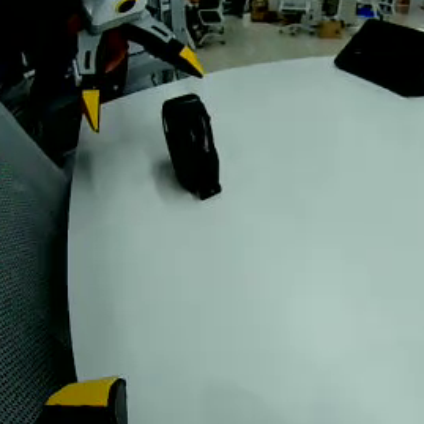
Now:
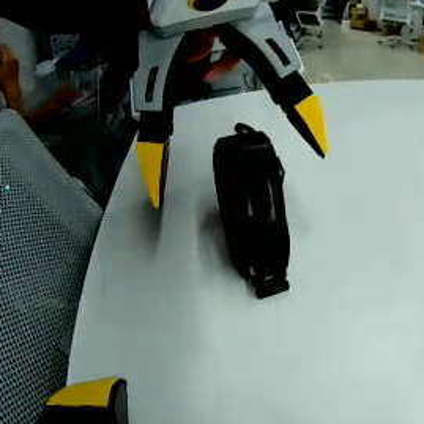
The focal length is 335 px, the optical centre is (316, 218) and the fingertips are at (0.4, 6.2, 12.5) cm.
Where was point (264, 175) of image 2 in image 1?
[201, 117]
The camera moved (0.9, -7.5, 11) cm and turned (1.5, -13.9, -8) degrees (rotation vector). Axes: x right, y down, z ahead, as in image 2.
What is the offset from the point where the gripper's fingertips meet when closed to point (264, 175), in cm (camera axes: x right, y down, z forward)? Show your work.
In image 1: (201, 117)
Lens distortion: too large to triangulate
Estimated depth ~ 21.3 cm
Right of the camera = (x - centre x) * depth / focal length = (264 - 316) * 21.3 / 335 = -3.3 cm
Down from the camera = (y - centre y) * depth / focal length = (175 - 218) * 21.3 / 335 = -2.7 cm
Offset = (right, down, depth) - fingertips = (-3.3, -2.7, 21.3) - (0.4, 6.2, 12.5) = (-3.7, -8.9, 8.8) cm
Is that point where the fingertips would close? no
